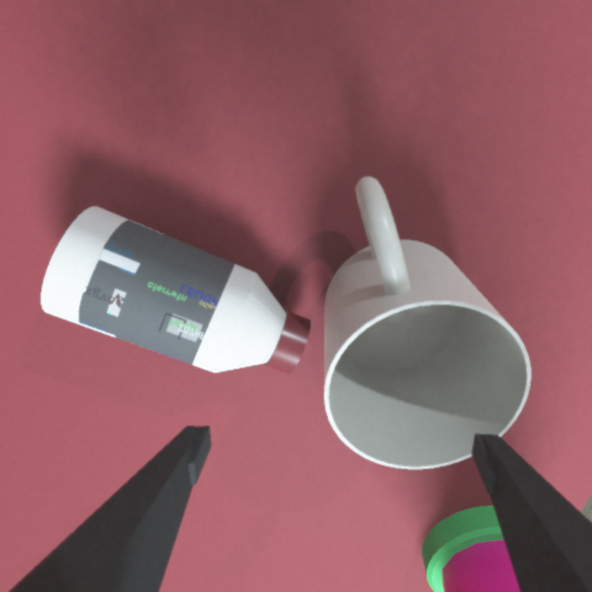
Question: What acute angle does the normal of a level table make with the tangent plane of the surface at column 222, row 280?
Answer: 25 deg

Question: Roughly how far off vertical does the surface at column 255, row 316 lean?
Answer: 37 deg

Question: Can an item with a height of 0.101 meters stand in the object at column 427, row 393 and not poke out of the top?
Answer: Nope

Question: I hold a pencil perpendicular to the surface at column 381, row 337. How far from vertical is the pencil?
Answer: 0 deg

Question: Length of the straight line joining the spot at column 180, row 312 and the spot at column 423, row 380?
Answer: 0.136 meters

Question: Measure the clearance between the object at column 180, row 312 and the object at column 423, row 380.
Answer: 0.007 meters

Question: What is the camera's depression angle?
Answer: 64 deg

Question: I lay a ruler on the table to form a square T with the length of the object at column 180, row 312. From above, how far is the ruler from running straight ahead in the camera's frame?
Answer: 24 deg

